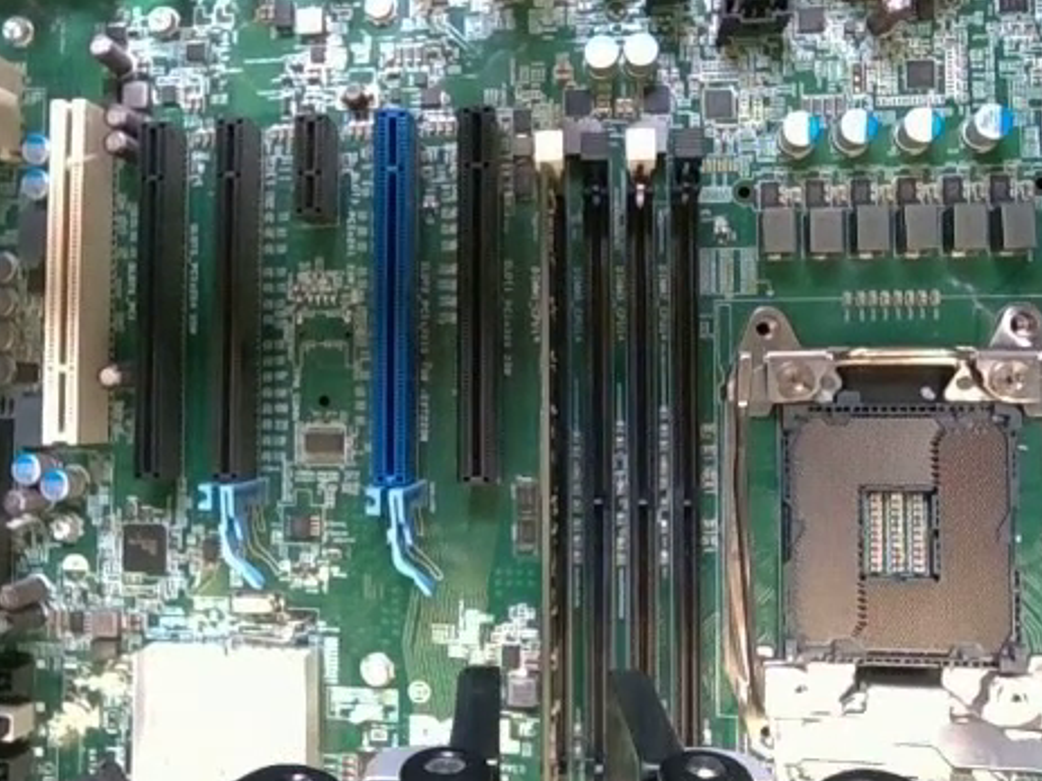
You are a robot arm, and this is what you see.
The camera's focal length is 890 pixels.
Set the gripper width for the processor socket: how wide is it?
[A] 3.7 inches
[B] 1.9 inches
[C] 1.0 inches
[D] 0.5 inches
[B] 1.9 inches

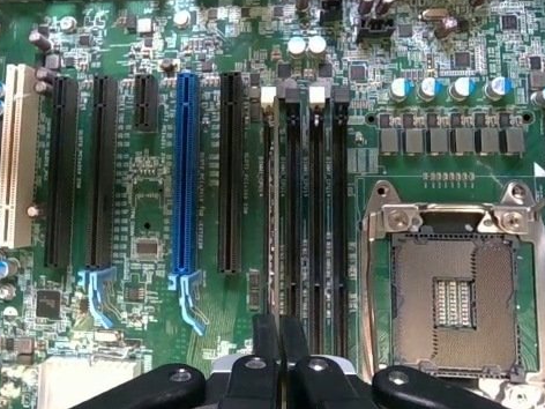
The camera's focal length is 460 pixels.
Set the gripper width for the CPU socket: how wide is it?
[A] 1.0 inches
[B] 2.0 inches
[B] 2.0 inches

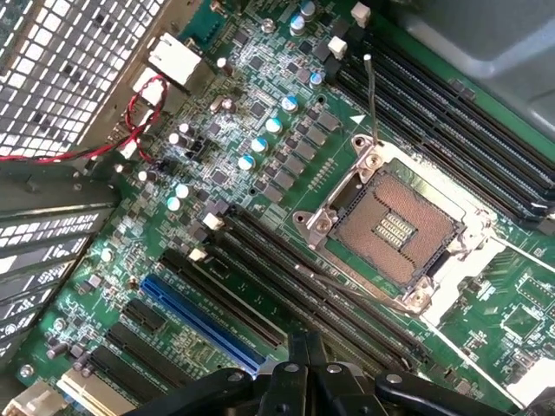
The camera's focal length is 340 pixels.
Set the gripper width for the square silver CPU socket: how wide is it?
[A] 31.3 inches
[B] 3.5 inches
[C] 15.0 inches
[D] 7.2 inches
[B] 3.5 inches

